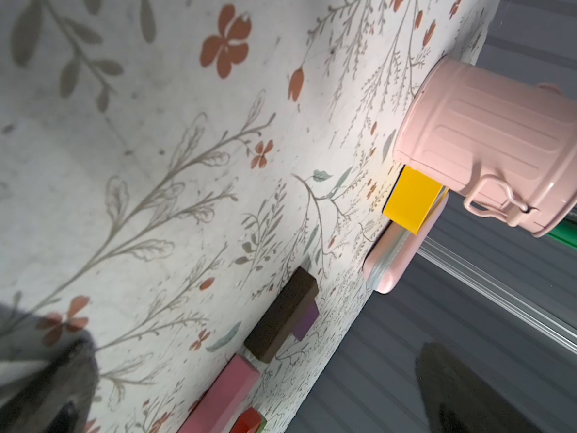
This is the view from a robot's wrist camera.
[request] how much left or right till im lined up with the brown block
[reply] 23 mm to the right.
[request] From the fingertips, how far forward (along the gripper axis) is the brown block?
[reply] Roughly 94 mm.
